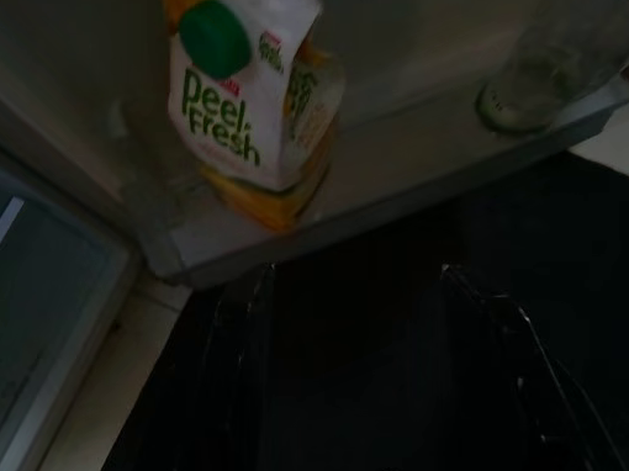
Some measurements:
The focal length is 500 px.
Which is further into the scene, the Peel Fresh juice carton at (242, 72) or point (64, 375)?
point (64, 375)
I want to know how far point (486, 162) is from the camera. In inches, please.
15.1 in
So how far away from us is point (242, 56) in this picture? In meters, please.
0.187 m
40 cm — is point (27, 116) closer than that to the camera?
yes
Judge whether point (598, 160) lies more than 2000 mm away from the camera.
no
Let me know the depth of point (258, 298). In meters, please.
0.090 m
